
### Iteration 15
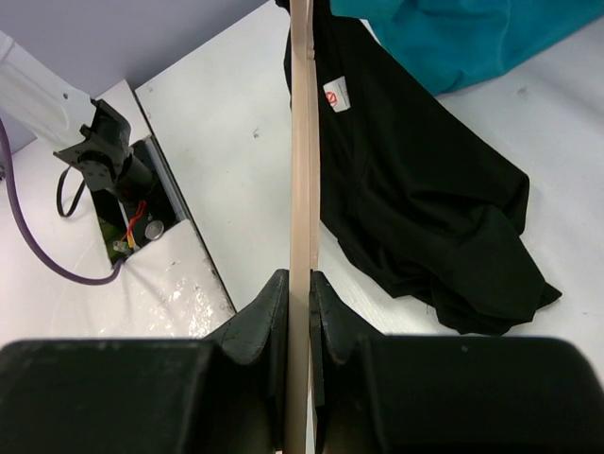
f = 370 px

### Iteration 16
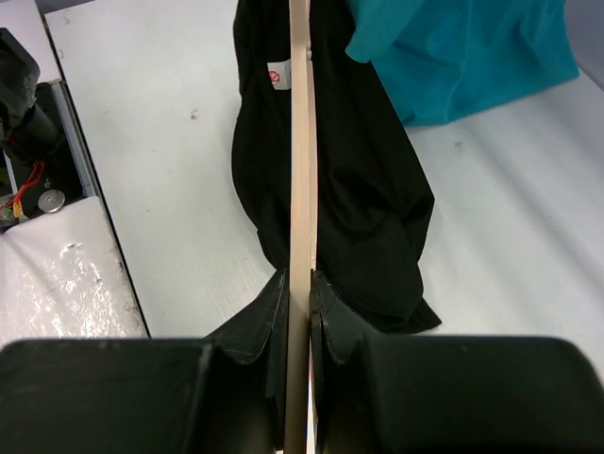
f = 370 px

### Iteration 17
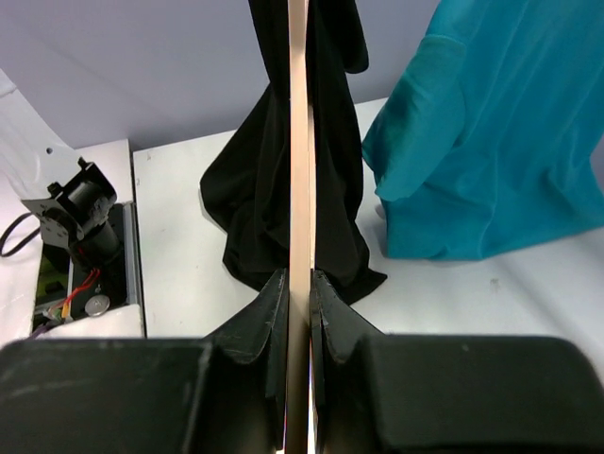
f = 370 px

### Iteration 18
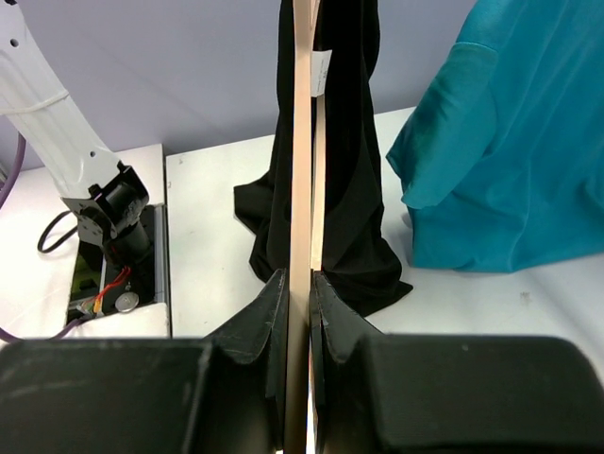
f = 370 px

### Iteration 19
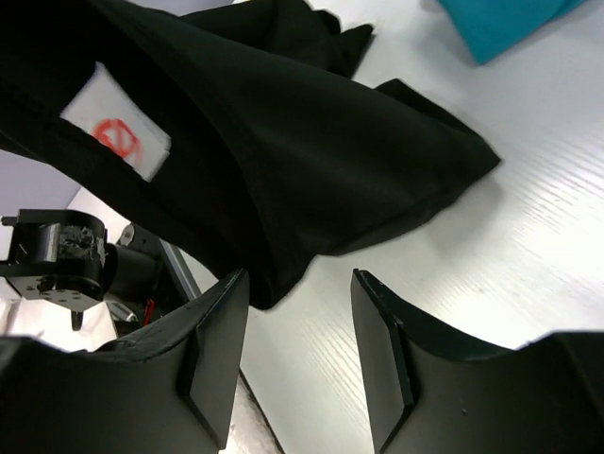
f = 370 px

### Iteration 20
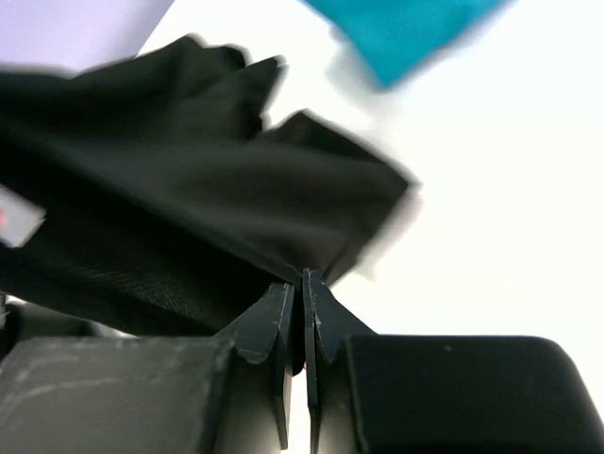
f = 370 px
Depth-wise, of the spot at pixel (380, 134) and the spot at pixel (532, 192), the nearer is the spot at pixel (532, 192).
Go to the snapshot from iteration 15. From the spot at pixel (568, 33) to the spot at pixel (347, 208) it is 15.0 inches.
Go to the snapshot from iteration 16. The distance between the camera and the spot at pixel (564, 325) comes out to 15.9 inches.
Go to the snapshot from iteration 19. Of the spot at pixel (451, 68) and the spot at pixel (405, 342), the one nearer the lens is the spot at pixel (405, 342).
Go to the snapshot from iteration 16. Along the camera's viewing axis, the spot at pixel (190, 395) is 1.4 inches out.
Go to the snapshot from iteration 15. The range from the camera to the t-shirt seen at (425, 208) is 14.1 inches.
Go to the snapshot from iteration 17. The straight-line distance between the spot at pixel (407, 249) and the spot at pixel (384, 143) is 7.7 inches.
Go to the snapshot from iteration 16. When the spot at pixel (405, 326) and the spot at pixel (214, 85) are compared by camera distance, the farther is the spot at pixel (214, 85).
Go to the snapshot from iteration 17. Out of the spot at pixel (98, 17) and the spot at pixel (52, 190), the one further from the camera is the spot at pixel (98, 17).
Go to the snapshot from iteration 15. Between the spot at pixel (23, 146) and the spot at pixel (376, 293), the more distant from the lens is the spot at pixel (23, 146).
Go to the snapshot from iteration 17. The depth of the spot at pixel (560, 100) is 19.1 inches.
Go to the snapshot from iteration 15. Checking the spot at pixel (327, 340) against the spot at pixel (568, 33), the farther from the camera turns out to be the spot at pixel (568, 33).
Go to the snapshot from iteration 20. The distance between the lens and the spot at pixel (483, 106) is 10.2 inches.
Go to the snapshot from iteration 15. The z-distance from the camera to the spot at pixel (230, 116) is 23.4 inches.
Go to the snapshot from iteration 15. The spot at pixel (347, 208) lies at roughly 15.5 inches from the camera.
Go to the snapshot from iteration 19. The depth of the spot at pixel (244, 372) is 13.1 inches.
